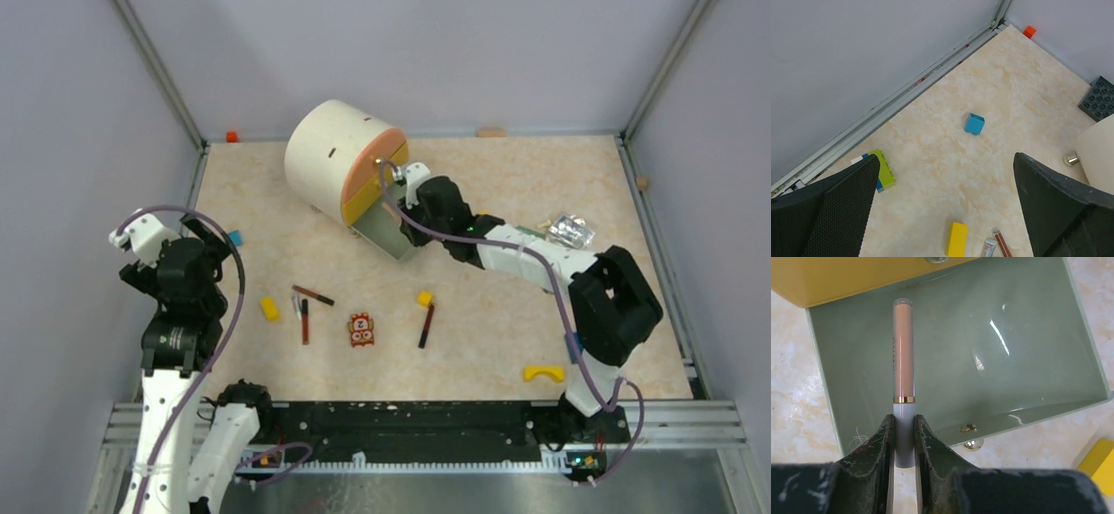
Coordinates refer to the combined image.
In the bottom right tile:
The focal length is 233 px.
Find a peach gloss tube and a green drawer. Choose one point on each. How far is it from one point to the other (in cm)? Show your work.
Peach gloss tube: pixel (902, 348), depth ≈ 15.0 cm
Green drawer: pixel (1017, 353), depth ≈ 24.3 cm
Difference across the image ≈ 11.7 cm
Depth difference = 24.3 - 15.0 = 9.3 cm
Distance = √(difference across the image² + depth difference²) = √(11.7² + 9.3²) = 14.9 cm
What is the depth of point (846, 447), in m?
0.183
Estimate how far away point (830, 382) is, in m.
0.187
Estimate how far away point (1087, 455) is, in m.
0.248
